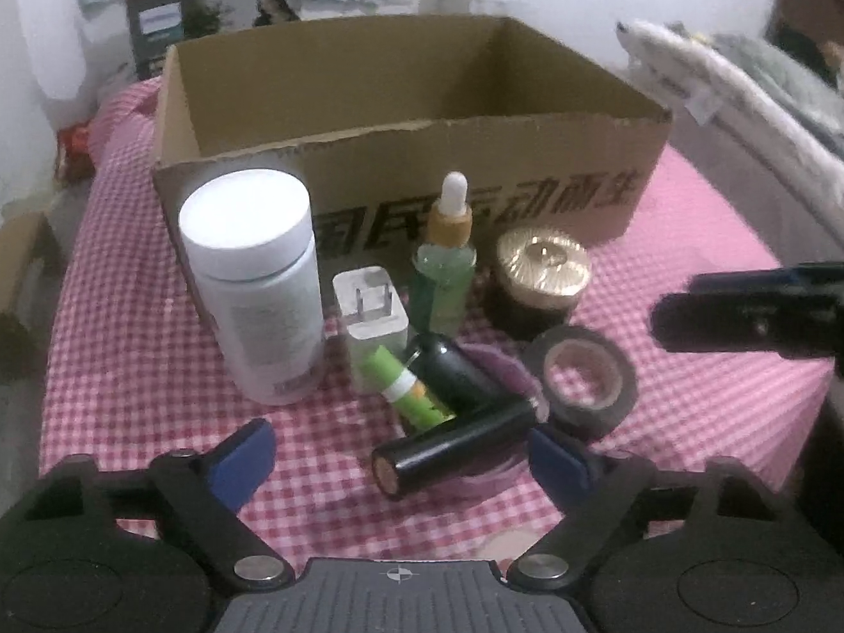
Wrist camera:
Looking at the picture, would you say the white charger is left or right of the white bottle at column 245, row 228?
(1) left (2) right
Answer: 2
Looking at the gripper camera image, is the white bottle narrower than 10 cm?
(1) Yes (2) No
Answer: 1
